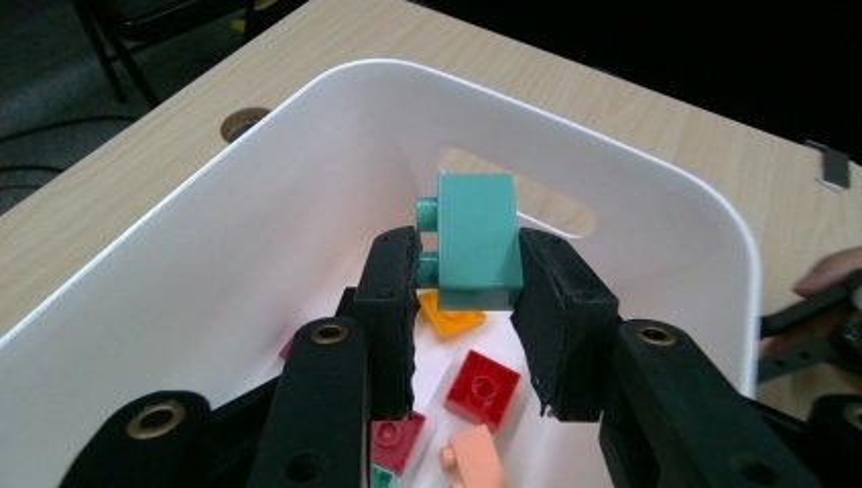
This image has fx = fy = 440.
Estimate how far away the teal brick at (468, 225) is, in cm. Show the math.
Real span ≈ 3.0 cm
Edges: (467, 175), (471, 309)
Span in the image = √((471 - 467)² + (309 - 175)²) = 134 px
Depth = focal length · real span / span in the image = 440 · 3.0 / 134 = 9.9 cm
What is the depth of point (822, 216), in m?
0.358
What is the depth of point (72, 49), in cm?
145.3
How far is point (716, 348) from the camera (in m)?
0.143
